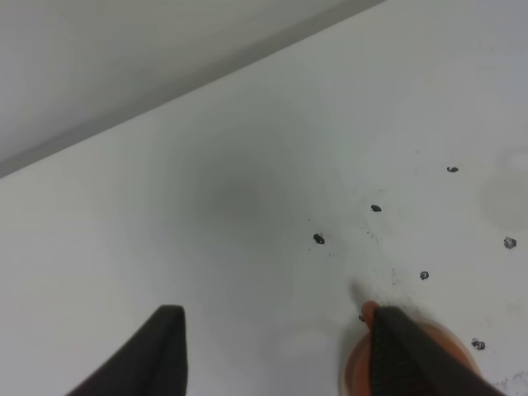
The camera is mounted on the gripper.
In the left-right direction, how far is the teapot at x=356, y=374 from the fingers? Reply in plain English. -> The left-right offset of the teapot at x=356, y=374 with respect to the end effector is 66 millimetres right.
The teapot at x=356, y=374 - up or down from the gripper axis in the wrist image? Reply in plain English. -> To line up on the teapot at x=356, y=374, the camera view shows the gripper should go down.
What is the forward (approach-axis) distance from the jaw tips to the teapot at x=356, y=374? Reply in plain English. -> Along where the gripper points, the separation between its tips and the teapot at x=356, y=374 is 203 millimetres.
